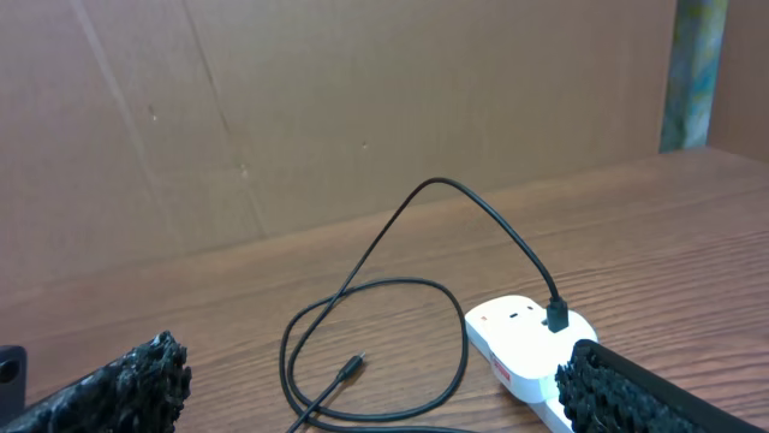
The black plug located at (x=556, y=307) sits on which side of the fingers, left or right?
1. left
2. right
-> 2. right
If we only count the gripper's forward direction, how far is the black plug located at (x=556, y=307) from the fingertips?
1. 0.03 m
2. 0.06 m
3. 0.14 m
-> 3. 0.14 m
